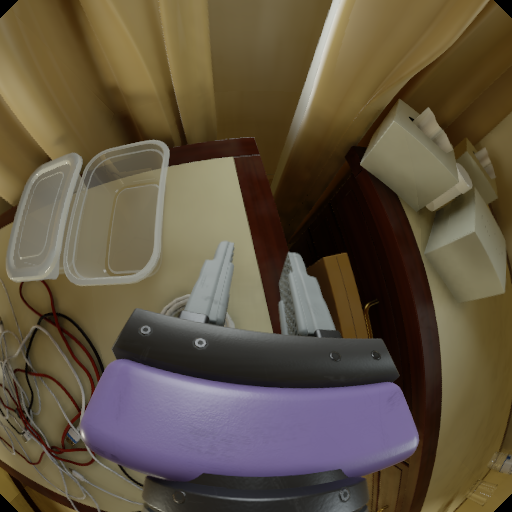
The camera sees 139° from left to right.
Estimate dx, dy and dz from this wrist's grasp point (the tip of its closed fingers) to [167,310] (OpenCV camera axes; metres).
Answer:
(-0.075, 0.039, 0.007)

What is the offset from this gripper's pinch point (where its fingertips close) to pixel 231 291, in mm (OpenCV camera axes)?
(-23, 25, 29)

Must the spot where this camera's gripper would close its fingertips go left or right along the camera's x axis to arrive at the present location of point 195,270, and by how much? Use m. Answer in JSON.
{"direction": "left", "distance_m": 0.056}

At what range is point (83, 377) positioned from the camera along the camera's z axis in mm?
136

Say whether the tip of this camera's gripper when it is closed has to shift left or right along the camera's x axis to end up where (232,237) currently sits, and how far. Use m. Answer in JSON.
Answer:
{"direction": "left", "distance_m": 0.023}

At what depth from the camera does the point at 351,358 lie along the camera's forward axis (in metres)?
0.060

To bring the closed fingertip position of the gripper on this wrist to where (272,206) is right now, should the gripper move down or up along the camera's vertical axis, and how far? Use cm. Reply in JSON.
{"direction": "up", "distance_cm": 5.7}

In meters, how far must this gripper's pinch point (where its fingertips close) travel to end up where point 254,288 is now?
0.040

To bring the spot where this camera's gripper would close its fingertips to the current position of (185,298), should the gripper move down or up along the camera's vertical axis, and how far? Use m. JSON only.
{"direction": "down", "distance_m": 0.029}

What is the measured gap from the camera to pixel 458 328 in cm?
20.1

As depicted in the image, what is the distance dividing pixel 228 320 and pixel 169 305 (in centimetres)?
5.1

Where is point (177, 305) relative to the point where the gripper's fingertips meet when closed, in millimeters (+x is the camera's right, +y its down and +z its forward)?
(-66, 35, 8)

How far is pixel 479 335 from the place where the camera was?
0.203 meters

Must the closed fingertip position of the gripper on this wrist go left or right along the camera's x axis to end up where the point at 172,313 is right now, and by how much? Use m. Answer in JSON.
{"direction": "left", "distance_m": 0.071}

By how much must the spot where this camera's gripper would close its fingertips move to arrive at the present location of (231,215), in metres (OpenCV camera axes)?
(-0.025, -0.046, 0.049)

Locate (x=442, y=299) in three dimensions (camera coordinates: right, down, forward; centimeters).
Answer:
(26.2, 6.1, 20.9)

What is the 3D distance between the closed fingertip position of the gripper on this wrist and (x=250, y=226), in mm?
60

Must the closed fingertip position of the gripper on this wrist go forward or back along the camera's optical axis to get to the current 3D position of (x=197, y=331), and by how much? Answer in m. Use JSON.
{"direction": "back", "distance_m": 0.093}
